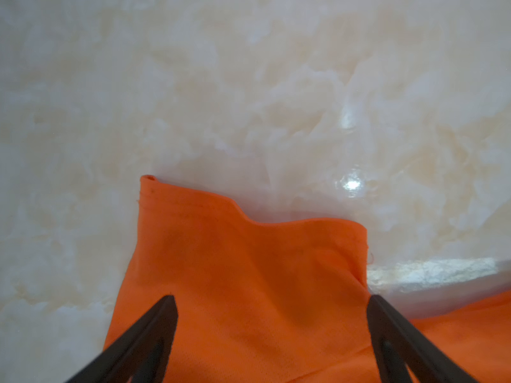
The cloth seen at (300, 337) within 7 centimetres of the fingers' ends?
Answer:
yes
